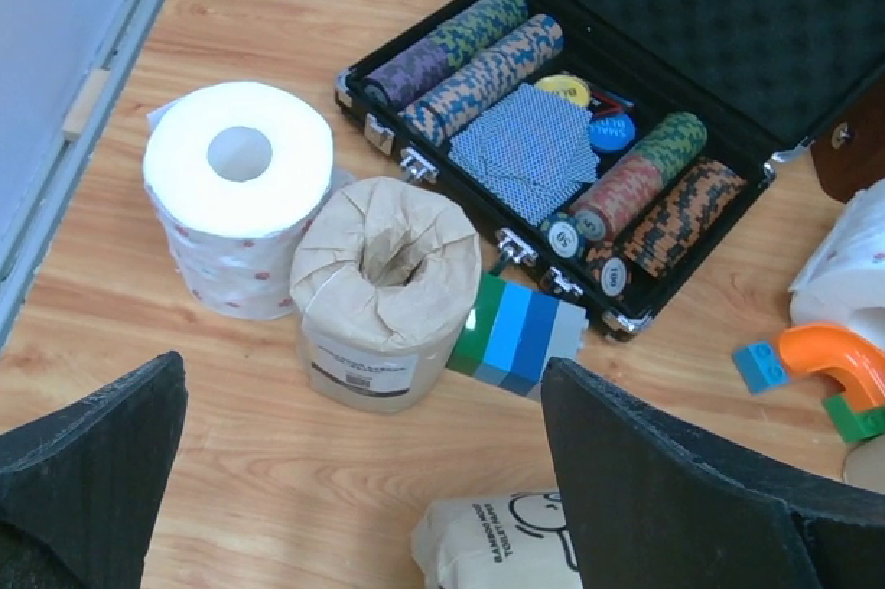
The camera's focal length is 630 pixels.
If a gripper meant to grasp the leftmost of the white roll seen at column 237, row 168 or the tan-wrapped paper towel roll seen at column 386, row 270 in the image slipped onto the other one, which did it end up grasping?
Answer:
the tan-wrapped paper towel roll
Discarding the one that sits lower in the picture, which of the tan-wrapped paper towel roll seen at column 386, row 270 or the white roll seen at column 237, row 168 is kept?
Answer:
the white roll
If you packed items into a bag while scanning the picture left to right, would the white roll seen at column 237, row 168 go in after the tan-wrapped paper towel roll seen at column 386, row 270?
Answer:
no
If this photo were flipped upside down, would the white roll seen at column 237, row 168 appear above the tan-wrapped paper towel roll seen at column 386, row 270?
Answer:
no
